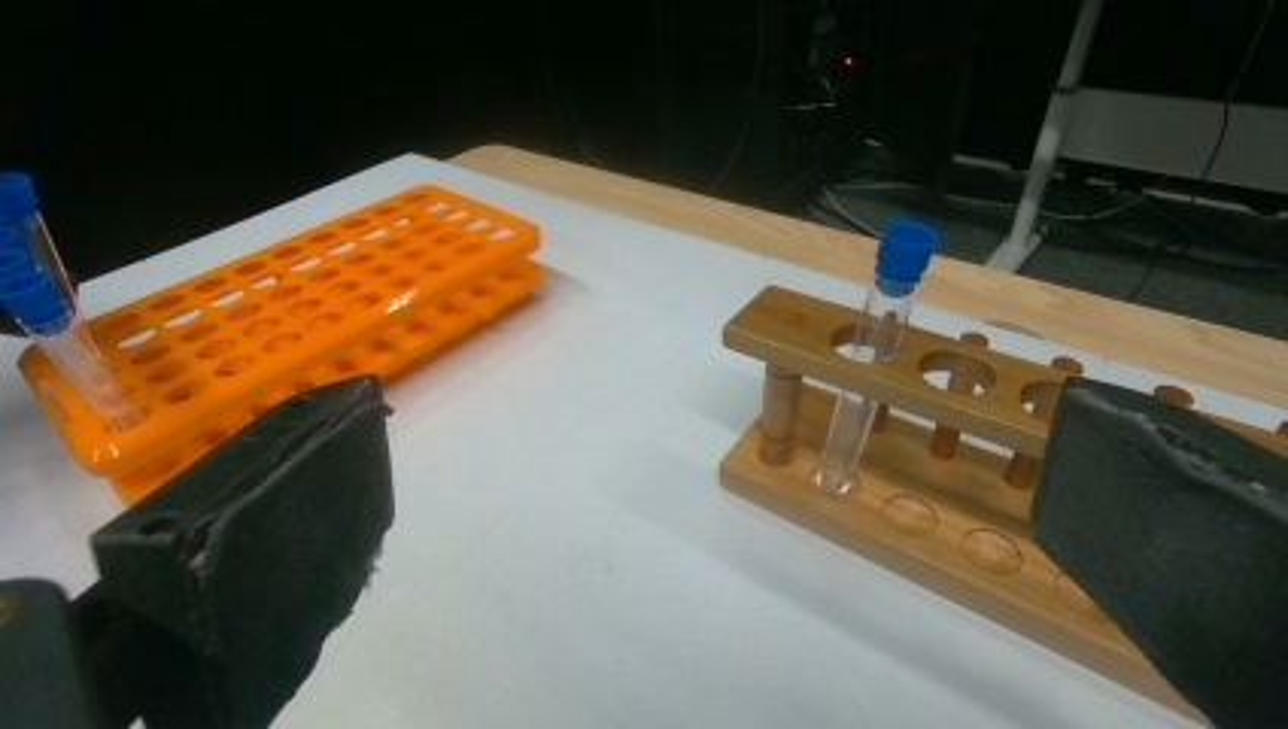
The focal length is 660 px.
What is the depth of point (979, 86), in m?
1.884
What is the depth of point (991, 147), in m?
1.964
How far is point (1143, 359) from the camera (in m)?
0.364
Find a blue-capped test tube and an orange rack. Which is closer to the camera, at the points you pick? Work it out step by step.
Blue-capped test tube: at (909, 238), depth ≈ 20.0 cm
Orange rack: at (356, 296), depth ≈ 34.4 cm
Depths: 20.0 < 34.4
Closer to the camera: blue-capped test tube
